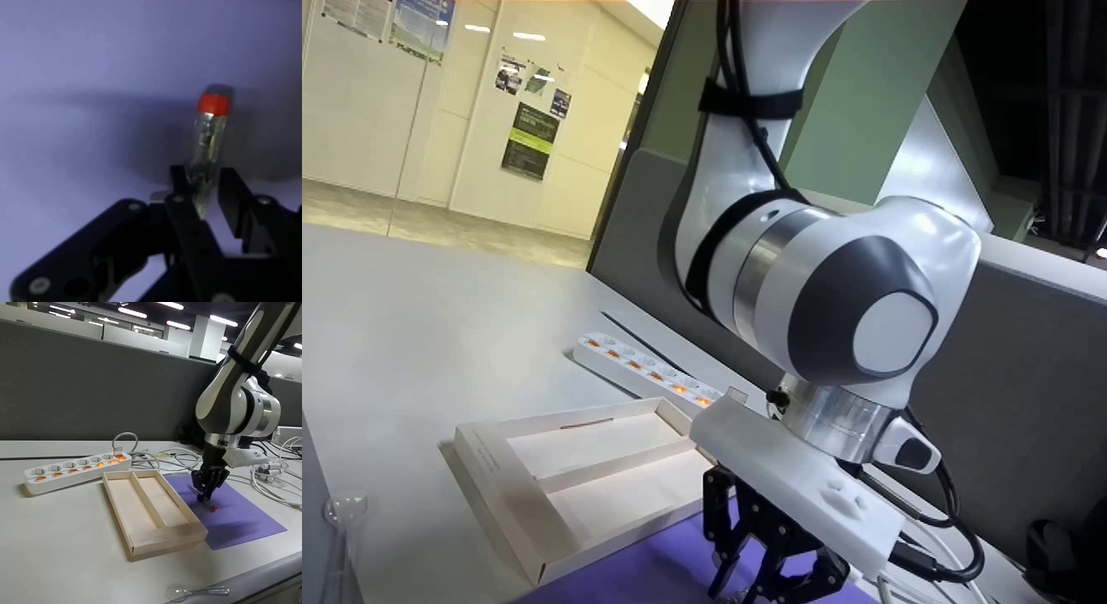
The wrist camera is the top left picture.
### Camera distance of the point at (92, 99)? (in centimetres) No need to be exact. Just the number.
16

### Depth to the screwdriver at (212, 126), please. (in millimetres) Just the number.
152

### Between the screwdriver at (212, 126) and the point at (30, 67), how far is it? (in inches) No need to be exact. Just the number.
4

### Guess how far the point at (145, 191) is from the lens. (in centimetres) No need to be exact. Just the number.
18

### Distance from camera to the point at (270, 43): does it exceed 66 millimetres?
Yes

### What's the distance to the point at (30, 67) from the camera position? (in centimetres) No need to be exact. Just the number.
15

